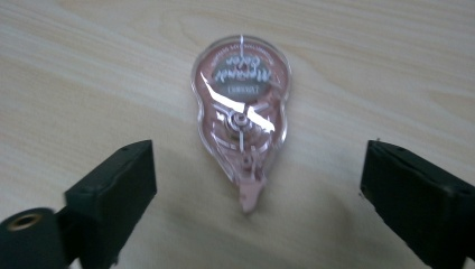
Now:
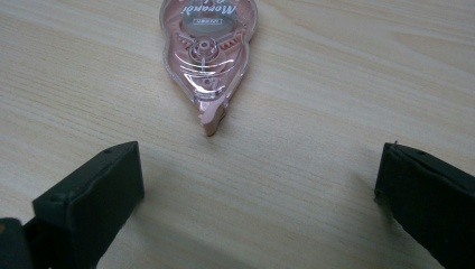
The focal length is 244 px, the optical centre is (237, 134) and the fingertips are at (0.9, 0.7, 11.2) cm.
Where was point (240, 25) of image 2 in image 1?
[274, 89]
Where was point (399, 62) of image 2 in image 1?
[436, 126]
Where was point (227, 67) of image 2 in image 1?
[264, 138]
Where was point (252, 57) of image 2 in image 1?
[287, 122]
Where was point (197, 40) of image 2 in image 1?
[234, 113]
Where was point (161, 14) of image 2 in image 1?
[193, 76]
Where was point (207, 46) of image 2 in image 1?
[245, 120]
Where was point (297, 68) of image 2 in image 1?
[332, 134]
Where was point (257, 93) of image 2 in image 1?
[293, 164]
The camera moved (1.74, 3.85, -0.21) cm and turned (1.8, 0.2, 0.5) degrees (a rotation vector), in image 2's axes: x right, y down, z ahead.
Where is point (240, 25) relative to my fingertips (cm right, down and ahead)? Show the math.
Same point in image 1: (274, 89)
Lens distortion: small
Without the rotation = (274, 89) rotated by (-1.8, -0.2, -0.5) degrees = (273, 97)
Disparity in y = 97 - 25 = 72 px
Pixels from centre = 97 - 134 = -37 px
Depth = (focal length * move down - pixels from centre * move ahead) / disparity = (244 * 3.85 - (-37) * (-0.21)) / 72 = (939.4 - 7.77) / 72 = 931.63 / 72 = 12.9 cm
Right of the camera = (x - centre x) * depth / focal length = (240 - 237) * 12.9 / 244 = 0.2 cm
Down from the camera = (y - centre y) * depth / focal length = (25 - 134) * 12.9 / 244 = -5.8 cm
From the fingertips = (right, down, depth) - fingertips = (0.2, -5.8, 12.9) - (0.9, 0.7, 11.2) = (-0.7, -6.5, 1.7) cm
Between the fingers? no
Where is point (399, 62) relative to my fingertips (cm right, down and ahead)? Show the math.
Same point in image 1: (436, 126)
Lens distortion: small
Without the rotation = (436, 126) rotated by (-1.8, -0.2, -0.5) degrees = (434, 132)
Disparity in y = 132 - 62 = 70 px
Pixels from centre = 132 - 134 = -2 px
Depth = (focal length * move down - pixels from centre * move ahead) / disparity = (244 * 3.85 - (-2) * (-0.21)) / 70 = (939.4 - 0.42) / 70 = 938.98 / 70 = 13.4 cm
Right of the camera = (x - centre x) * depth / focal length = (399 - 237) * 13.4 / 244 = 8.9 cm
Down from the camera = (y - centre y) * depth / focal length = (62 - 134) * 13.4 / 244 = -4.0 cm
From the fingertips = (right, down, depth) - fingertips = (8.9, -4.0, 13.4) - (0.9, 0.7, 11.2) = (8.0, -4.7, 2.2) cm
Between the fingers? no
